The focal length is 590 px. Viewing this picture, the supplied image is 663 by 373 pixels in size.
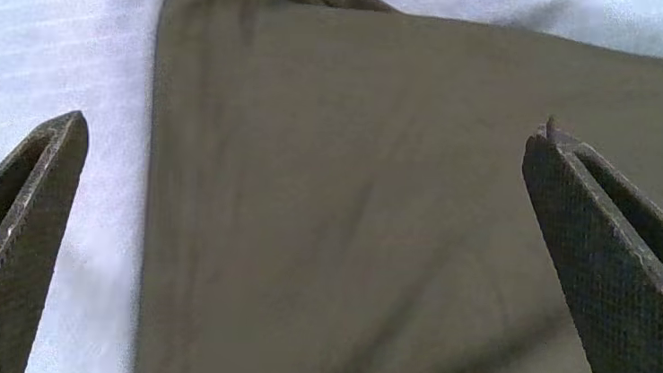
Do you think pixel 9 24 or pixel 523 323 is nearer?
pixel 9 24

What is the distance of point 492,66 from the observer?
262mm

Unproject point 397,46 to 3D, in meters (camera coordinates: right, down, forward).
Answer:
(0.027, -0.059, 0.248)

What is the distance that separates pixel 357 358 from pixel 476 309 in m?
0.058

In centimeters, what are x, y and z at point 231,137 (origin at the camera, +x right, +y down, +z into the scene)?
(-4.1, -2.0, 23.1)

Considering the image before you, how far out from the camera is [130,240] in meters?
0.224

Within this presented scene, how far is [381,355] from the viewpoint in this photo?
0.847 ft

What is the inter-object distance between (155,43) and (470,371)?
0.645 feet

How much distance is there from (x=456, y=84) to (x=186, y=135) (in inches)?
4.64

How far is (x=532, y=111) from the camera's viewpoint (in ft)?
0.883

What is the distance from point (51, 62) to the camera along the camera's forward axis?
20.8 cm

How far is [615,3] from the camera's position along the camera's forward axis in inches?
11.02

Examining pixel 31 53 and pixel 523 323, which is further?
pixel 523 323

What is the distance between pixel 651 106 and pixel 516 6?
0.263ft

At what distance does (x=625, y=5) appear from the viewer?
0.925 ft

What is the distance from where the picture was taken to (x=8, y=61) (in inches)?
7.96

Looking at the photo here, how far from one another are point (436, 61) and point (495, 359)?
136 millimetres

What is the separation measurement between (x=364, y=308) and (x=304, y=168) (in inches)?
2.59

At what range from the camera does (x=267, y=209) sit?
0.785 ft

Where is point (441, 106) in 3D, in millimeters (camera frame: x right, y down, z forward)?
(46, -35, 257)
